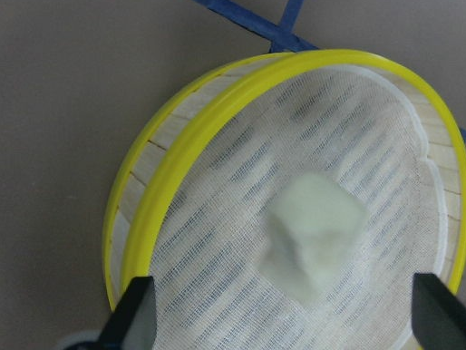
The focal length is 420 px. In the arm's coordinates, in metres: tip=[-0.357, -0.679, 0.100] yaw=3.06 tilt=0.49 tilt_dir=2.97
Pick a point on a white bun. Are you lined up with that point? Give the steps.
White bun: at (313, 232)
Spot straight below the gripper: (211, 227)
Gap right in the image ≈ 0.062 m
Gap up in the image ≈ -0.014 m
Image right, in the arm's axes = (cos(yaw), sin(yaw)) = (cos(3.06), sin(3.06)) = (-0.997, 0.082)
Image up, in the arm's axes = (-sin(yaw), cos(yaw)) = (-0.082, -0.997)
Move = gap right · image right + gap up · image up = 0.062 · (-0.997, 0.082) + (-0.014) · (-0.082, -0.997) = (-0.061, 0.019) m
Goal = tip + move = (-0.357, -0.679) + (-0.061, 0.019) = (-0.418, -0.660) m
Length of the move = √((-0.061)² + 0.019²) = 0.064 m
Lined up (within 0.02 m)? 0.064 ≥ 0.02, so no
